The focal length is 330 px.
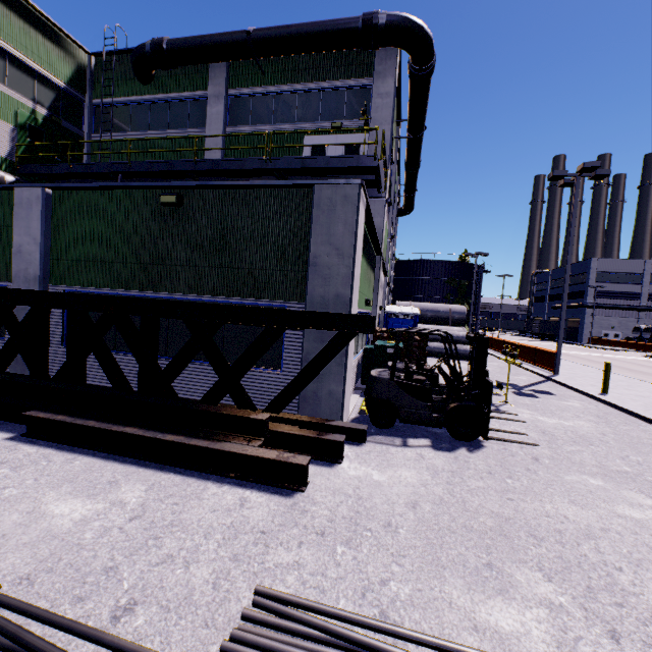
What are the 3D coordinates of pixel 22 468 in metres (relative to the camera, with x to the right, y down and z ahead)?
(-4.24, 1.99, 4.56)

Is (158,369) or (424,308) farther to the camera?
(424,308)

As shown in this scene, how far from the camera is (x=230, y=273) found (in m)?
7.39

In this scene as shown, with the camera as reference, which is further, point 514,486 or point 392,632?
point 514,486

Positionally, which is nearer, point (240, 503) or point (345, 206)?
point (240, 503)

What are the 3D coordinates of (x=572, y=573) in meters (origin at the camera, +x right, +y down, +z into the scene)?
(2.54, 2.55, 3.37)

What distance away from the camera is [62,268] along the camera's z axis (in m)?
8.41

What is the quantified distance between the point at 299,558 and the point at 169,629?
1218 mm

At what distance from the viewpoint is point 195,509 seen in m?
3.93

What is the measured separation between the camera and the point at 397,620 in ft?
8.84

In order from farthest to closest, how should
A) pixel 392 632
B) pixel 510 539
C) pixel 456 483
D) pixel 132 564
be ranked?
pixel 456 483 → pixel 510 539 → pixel 132 564 → pixel 392 632

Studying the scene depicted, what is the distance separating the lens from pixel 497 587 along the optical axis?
3.11 meters

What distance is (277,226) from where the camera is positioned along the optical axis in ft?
23.3

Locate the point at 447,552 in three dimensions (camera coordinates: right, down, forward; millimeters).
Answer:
(1317, 2453, 3527)

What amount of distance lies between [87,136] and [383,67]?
51.4ft

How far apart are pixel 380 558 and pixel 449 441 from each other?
3913mm

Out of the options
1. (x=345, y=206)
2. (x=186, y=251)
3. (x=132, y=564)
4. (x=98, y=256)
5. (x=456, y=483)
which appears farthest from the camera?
(x=98, y=256)

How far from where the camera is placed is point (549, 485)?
5188mm

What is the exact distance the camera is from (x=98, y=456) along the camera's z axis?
5027 mm

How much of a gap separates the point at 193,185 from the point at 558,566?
8752mm

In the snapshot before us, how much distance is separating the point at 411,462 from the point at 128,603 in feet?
14.1

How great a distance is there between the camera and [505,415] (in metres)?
8.98

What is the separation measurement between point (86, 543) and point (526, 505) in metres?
5.37
